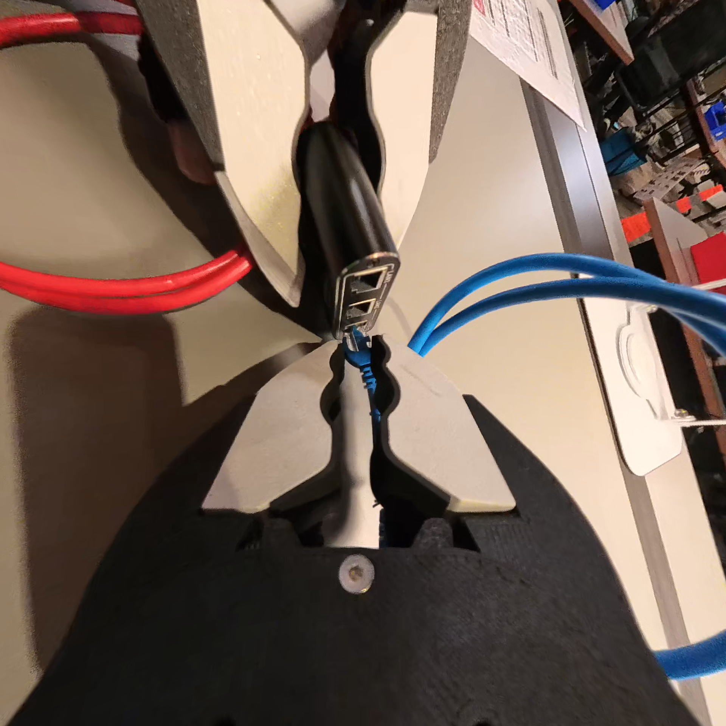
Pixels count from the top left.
1. Length of the straight line joining the white board @ <648, 393> and the printed sheet @ <530, 51>? Reply in plain English.
Looks like 17.7 in.
2. Depth to the white board @ <648, 393>, please. Reply in plain English.
Somewhere near 13.5 in.
3. the printed sheet @ <530, 51> or the surface at <722, 563> nearer to camera
Reply in plain English.
The printed sheet @ <530, 51> is the nearer one.
4. Roughly how far is the surface at <356, 442> from the surface at <682, 238> in the actual scene? Reply in plain English.
Roughly 74.1 in in a straight line.
5. Camera-to-surface at <315, 375> range? Reply in plain English.
Its depth is about 4.1 in.
6. camera to the surface at <356, 442> distance pls
Reply in plain English.
Depth: 6.3 in.
7. I want to know how far the surface at <689, 131> is from the camera. Reply in plain English.
It's about 144.9 in away.
